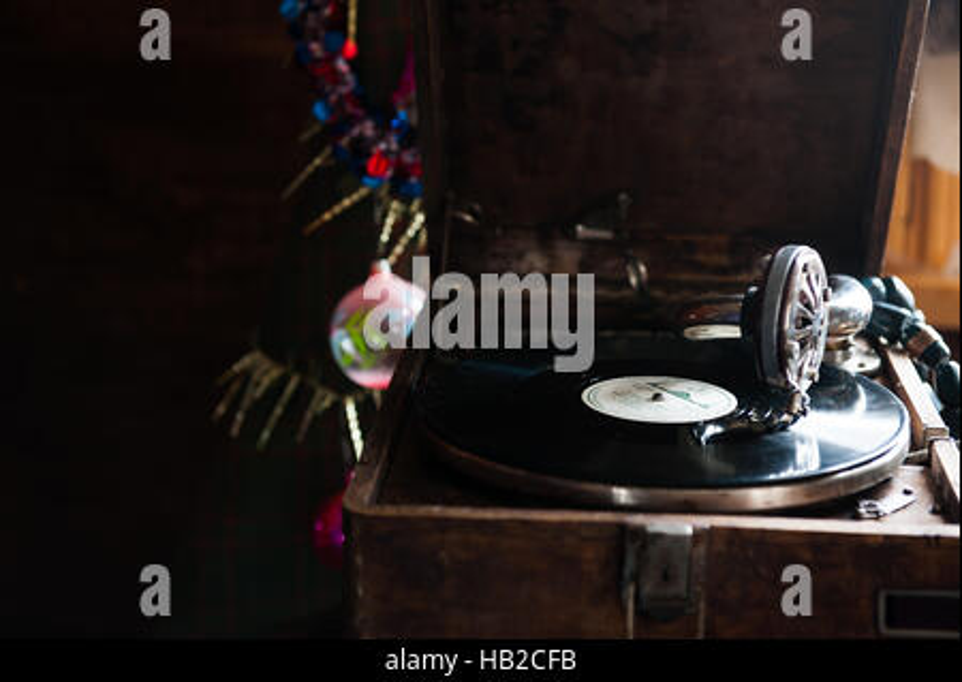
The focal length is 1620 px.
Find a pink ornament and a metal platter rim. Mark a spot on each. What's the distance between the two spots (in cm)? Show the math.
Pink ornament: pixel (375, 326), depth ≈ 109.2 cm
Metal platter rim: pixel (678, 497), depth ≈ 73.1 cm
Gap across the image ≈ 18.0 cm
Depth gap = 109.2 - 73.1 = 36.1 cm
Distance = √(gap across the image² + depth gap²) = √(18.0² + 36.1²) = 40.3 cm
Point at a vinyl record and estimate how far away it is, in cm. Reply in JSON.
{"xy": [657, 430], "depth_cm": 81.1}
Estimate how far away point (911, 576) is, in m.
0.704
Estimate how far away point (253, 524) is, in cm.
130.4
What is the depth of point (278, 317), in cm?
125.8
